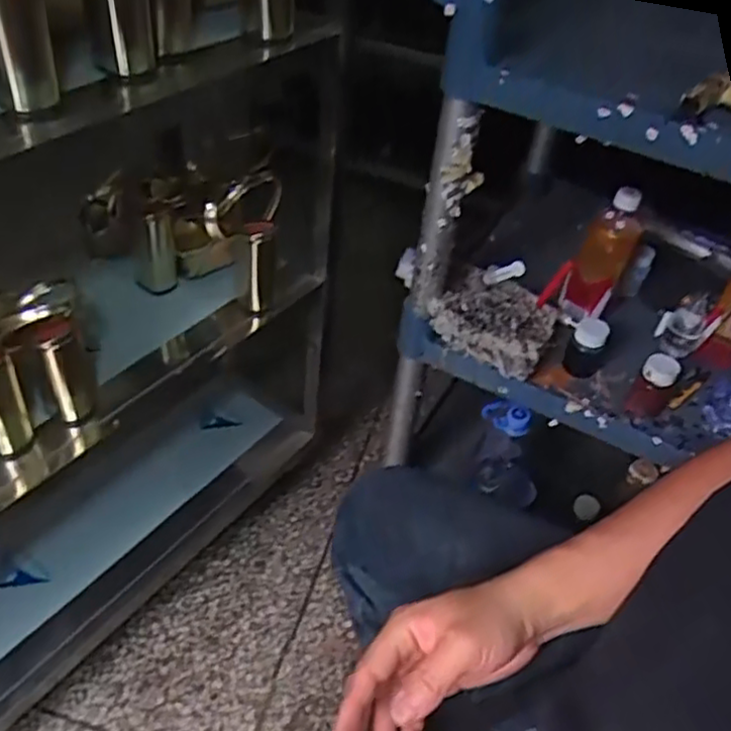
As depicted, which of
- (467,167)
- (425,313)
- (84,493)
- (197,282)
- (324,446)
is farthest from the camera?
(324,446)

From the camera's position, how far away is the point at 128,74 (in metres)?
0.655

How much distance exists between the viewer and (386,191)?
155.1cm

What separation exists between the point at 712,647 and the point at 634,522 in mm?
173

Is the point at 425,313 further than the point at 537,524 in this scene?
Yes

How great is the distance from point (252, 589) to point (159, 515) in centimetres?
20.4

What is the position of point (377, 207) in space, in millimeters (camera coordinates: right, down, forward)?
(25, -339, 1519)

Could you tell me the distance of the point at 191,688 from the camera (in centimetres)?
105.1

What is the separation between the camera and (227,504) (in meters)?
1.170

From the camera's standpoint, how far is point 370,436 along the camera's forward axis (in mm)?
1412

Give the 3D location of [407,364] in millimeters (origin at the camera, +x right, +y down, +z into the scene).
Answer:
(57, -1, 954)

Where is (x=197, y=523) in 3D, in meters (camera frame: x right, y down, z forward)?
(-0.270, 0.254, 1.136)

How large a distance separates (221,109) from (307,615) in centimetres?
77.8

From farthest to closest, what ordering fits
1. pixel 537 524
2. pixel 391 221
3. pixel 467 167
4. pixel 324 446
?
1. pixel 391 221
2. pixel 324 446
3. pixel 467 167
4. pixel 537 524

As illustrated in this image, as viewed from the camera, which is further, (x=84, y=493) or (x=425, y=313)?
(x=84, y=493)

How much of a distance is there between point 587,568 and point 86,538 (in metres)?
0.812

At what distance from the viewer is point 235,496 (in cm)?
118.2

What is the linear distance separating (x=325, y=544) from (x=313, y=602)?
10.7 centimetres

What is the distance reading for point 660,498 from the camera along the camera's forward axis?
20.47 inches

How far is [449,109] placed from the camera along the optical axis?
27.79 inches

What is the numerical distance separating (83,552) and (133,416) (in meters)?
0.346

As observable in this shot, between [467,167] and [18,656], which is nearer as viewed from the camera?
[467,167]

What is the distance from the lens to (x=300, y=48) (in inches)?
31.08
